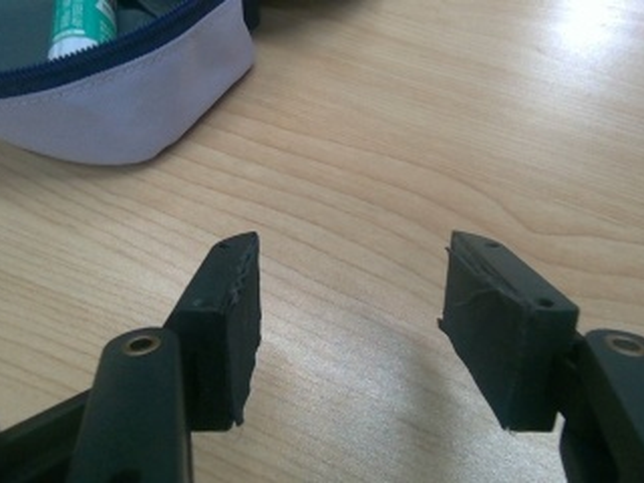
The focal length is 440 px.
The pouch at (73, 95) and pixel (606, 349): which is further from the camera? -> pouch at (73, 95)
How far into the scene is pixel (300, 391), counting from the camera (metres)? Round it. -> 0.12
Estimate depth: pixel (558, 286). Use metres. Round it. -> 0.13
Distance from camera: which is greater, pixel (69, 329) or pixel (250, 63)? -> pixel (250, 63)
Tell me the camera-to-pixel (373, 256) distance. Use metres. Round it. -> 0.14
